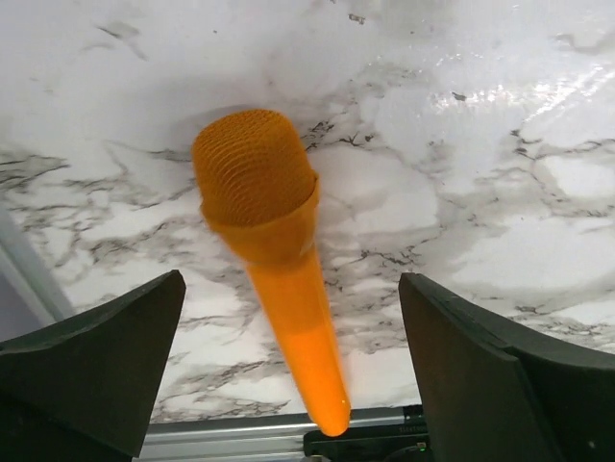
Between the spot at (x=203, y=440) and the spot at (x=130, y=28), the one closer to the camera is the spot at (x=130, y=28).
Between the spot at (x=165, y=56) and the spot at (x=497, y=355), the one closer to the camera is the spot at (x=497, y=355).
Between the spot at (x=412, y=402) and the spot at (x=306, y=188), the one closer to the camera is the spot at (x=306, y=188).
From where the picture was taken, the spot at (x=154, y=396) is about 122 mm away.
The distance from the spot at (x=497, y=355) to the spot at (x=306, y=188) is 87 mm.
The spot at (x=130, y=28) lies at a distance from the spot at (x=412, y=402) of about 301 mm.
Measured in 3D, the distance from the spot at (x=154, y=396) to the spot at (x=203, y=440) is 250 mm.
